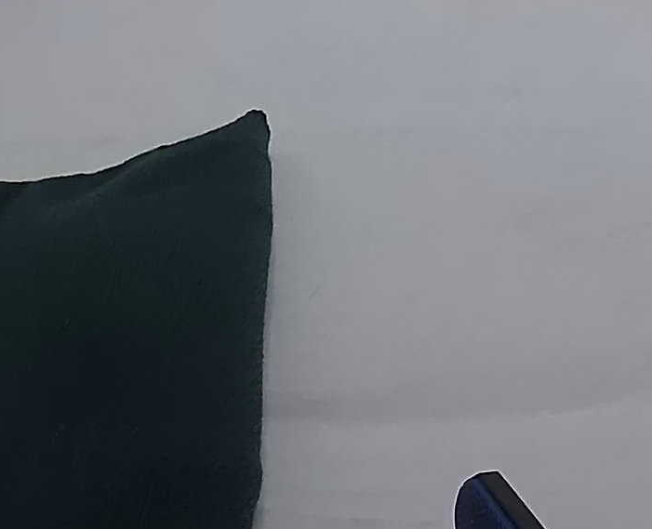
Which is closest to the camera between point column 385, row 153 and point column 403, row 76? point column 385, row 153
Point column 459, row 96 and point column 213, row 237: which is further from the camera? point column 459, row 96
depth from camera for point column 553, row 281 29.6 cm
